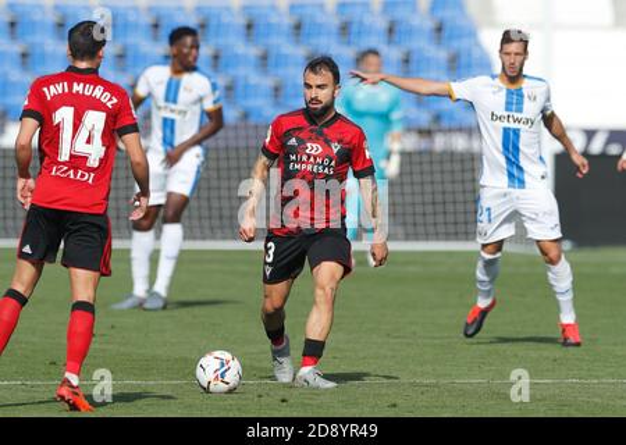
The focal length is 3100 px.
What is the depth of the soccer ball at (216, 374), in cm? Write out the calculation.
Edges: (195, 371), (242, 371)
Real span ~ 26.0 cm
Span in the image = 242 - 195 = 47 px
Distance from the camera = focal length * real span / span in the image = 3100 * 26.0 / 47 = 1714.9 cm
